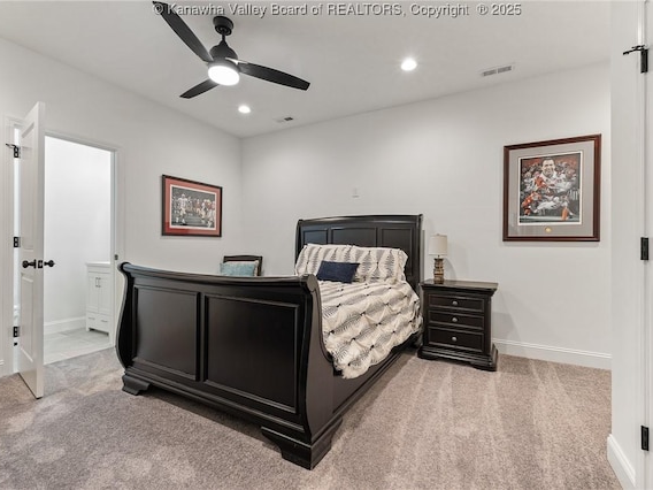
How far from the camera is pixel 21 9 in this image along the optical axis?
2.42m

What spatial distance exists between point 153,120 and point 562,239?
4742 millimetres

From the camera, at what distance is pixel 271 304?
1764 millimetres

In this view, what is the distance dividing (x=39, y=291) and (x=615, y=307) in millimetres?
3677

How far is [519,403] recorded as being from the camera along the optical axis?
2.21m

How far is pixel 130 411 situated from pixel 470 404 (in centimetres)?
236

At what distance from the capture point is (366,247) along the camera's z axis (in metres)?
3.84

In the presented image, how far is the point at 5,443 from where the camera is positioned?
1.83m

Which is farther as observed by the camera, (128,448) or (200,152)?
(200,152)

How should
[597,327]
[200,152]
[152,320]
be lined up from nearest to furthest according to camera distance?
[152,320] → [597,327] → [200,152]

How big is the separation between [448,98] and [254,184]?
3.03 meters

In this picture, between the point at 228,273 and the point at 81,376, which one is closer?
the point at 81,376

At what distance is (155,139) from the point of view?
395cm

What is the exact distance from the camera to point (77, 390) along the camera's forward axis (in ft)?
8.26

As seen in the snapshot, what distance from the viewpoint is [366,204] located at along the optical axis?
13.4 feet

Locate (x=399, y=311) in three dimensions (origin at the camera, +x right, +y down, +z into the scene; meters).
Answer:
(0.69, 0.62, 2.95)

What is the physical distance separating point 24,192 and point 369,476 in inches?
129

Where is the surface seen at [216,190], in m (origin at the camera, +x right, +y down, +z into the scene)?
(-1.62, -0.81, 4.72)

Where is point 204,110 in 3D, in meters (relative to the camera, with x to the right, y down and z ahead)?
(-1.58, -1.74, 4.14)

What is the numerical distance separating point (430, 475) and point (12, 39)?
14.7ft

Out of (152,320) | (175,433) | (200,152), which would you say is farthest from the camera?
(200,152)

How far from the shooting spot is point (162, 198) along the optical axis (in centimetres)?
402
